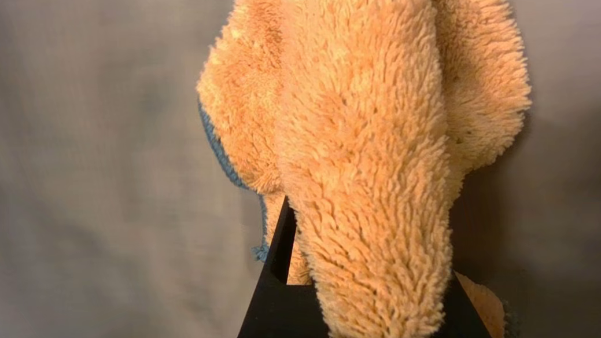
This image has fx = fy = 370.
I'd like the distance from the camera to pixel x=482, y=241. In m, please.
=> 0.109 m
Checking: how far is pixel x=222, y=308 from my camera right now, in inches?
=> 7.4 in
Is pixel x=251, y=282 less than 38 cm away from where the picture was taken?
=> yes
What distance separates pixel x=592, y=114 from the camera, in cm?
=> 8.4 cm
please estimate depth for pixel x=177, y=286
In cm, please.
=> 19.9 cm
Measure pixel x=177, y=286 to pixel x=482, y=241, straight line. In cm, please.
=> 15.6 cm
